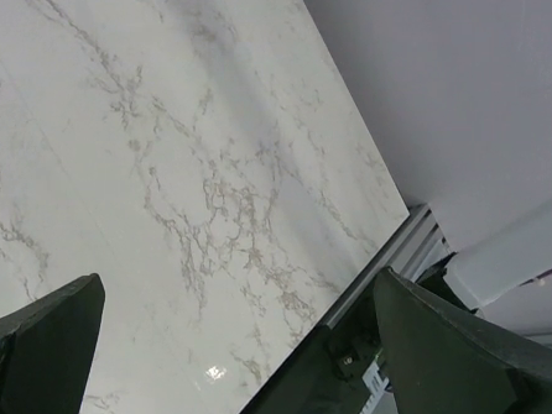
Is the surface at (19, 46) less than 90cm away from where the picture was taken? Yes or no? yes
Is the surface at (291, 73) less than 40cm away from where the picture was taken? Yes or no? no
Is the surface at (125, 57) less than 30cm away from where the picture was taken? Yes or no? no
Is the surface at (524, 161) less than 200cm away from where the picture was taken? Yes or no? yes
